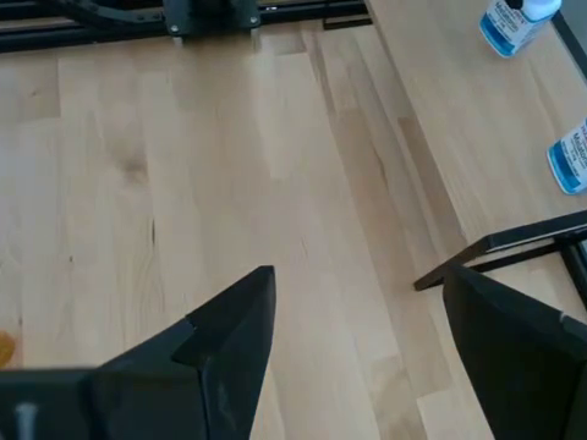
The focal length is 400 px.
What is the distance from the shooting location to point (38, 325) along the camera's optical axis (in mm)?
433

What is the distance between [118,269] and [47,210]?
112 mm

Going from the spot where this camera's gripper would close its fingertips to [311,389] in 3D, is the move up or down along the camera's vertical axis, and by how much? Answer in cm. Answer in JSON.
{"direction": "down", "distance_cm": 16.0}

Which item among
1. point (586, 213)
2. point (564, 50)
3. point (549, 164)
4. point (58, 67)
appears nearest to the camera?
point (586, 213)

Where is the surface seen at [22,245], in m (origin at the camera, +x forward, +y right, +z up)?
(0.462, -0.300, -0.028)

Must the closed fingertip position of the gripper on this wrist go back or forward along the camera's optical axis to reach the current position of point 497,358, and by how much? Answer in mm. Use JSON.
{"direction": "back", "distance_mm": 31}

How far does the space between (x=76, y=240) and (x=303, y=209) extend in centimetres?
26.1

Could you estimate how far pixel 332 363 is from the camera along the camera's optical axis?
1.390 feet

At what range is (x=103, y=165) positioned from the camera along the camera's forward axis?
49.9cm

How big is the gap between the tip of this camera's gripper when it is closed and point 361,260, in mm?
364

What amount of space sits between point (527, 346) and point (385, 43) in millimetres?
390

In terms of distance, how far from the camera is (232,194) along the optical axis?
1.610 ft

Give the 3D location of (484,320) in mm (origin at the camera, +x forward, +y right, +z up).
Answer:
(81, 41, -22)

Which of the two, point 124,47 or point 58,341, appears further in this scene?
point 124,47

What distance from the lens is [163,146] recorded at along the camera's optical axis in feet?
1.675

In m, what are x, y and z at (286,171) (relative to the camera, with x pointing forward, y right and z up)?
(0.504, -0.007, 0.061)

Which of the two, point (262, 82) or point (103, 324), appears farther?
point (262, 82)

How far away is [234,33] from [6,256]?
0.403 m

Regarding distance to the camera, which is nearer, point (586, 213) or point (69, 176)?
point (586, 213)

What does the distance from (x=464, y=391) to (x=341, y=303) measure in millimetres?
163

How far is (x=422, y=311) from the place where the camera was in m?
0.445

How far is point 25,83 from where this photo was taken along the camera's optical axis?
53.4cm

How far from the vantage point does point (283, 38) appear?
1.897 feet

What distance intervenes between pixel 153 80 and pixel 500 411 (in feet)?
1.863

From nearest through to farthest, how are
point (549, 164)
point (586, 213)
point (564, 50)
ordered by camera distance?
point (586, 213) → point (549, 164) → point (564, 50)

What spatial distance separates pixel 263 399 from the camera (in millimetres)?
411

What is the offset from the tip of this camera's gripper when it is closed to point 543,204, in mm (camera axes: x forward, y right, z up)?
(227, 205, 32)
